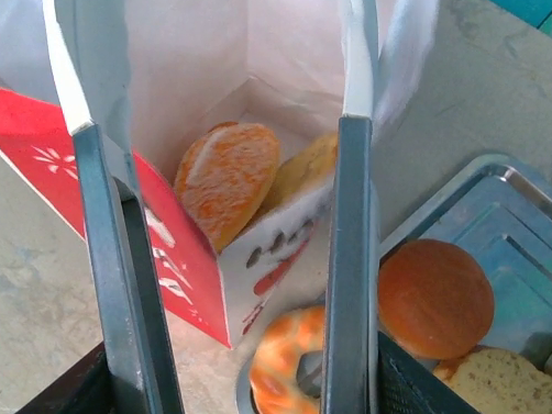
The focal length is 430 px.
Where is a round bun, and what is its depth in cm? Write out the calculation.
Location: (434, 292)
Edges: (436, 241), (436, 358)
Span in the image = 358 - 241 = 117 px
Physical span ≈ 9.2 cm
Depth = focal length × physical span / span in the image = 430 × 9.2 / 117 = 33.8 cm
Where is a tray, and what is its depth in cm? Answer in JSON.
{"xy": [498, 210], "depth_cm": 40.1}
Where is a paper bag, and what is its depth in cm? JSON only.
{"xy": [232, 33], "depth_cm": 31.4}
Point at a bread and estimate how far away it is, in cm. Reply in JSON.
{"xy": [520, 399], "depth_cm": 32.0}
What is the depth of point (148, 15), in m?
0.244
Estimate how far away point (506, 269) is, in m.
0.381
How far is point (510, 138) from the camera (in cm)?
43.3
